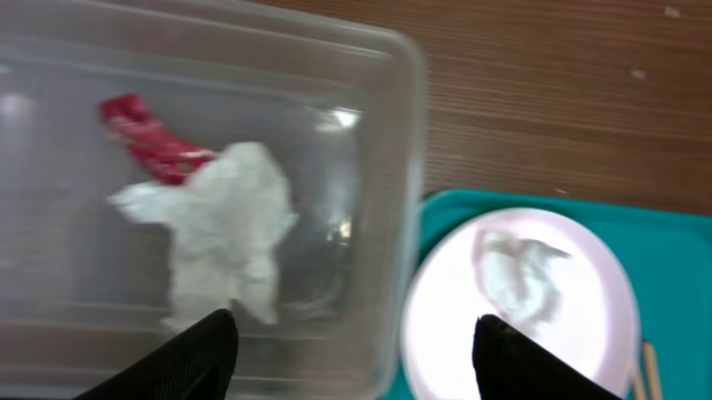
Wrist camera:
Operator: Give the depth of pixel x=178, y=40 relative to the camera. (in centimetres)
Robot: 26
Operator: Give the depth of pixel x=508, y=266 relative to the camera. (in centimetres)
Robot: 26
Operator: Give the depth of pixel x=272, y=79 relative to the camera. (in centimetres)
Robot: 27
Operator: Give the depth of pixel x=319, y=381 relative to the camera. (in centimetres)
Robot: 27
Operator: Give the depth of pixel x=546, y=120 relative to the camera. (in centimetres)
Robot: 30
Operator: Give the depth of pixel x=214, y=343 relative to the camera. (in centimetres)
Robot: 8
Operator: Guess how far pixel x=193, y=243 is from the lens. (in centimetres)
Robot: 22
